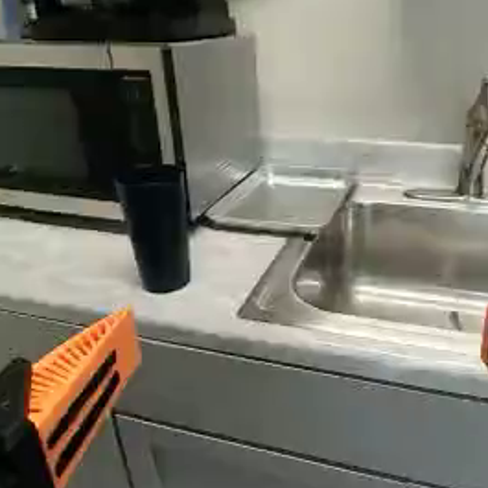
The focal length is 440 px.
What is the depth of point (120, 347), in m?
0.168
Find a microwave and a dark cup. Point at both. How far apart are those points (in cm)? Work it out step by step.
Microwave: pixel (48, 126), depth ≈ 73.1 cm
Dark cup: pixel (155, 232), depth ≈ 58.6 cm
Difference in the image plane ≈ 28.7 cm
Depth difference = 73.1 - 58.6 = 14.5 cm
Straight-line distance = sqrt(difference in the image plane^2 + depth difference^2) = sqrt(28.7^2 + 14.5^2) = 32.2 cm
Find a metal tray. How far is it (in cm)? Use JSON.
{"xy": [286, 203], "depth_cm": 92.0}
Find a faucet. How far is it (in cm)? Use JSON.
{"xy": [476, 161], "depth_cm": 86.2}
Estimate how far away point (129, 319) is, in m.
0.180
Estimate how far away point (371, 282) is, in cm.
96.5
